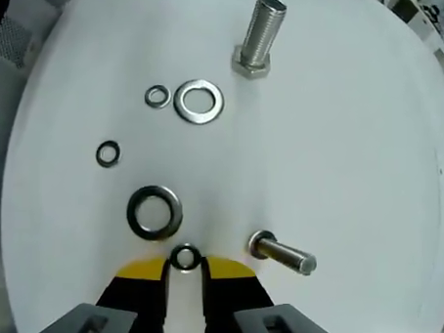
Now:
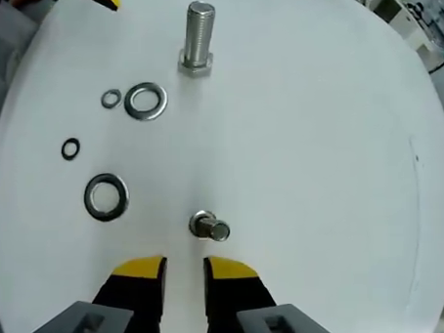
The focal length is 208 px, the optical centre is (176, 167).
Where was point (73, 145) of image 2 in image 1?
[112, 150]
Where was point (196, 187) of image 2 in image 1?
[255, 203]
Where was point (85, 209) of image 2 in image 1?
[129, 225]
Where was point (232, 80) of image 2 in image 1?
[287, 84]
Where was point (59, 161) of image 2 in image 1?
[93, 168]
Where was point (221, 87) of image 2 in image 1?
[278, 91]
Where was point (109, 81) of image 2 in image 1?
[152, 77]
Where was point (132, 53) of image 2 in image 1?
[177, 45]
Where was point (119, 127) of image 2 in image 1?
[168, 130]
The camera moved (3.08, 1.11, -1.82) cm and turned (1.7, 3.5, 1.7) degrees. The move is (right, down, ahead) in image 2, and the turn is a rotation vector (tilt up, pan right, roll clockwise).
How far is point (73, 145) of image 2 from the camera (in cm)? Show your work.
In image 1: (112, 150)
Lens distortion: too large to triangulate
Depth by eye ≈ 15.6 cm
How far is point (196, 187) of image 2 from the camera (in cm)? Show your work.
In image 1: (255, 203)
Lens distortion: too large to triangulate
Depth by eye ≈ 14.9 cm
